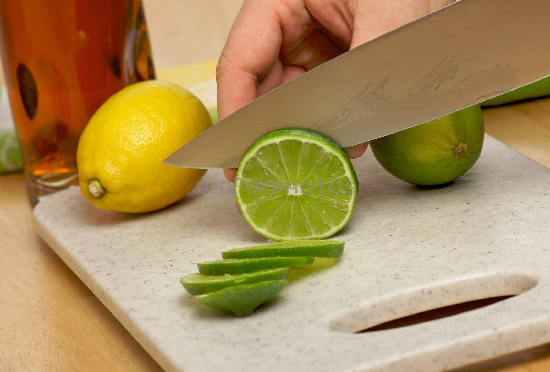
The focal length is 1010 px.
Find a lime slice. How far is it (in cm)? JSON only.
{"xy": [295, 186], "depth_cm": 44.6}
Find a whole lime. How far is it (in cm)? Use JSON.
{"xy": [434, 148], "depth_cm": 46.2}
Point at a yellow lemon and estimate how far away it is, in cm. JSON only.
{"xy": [140, 147], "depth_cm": 47.5}
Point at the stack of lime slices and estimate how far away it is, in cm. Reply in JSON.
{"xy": [253, 273], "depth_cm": 38.9}
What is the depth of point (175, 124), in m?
0.486
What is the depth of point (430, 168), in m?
0.468
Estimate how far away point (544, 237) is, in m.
0.423
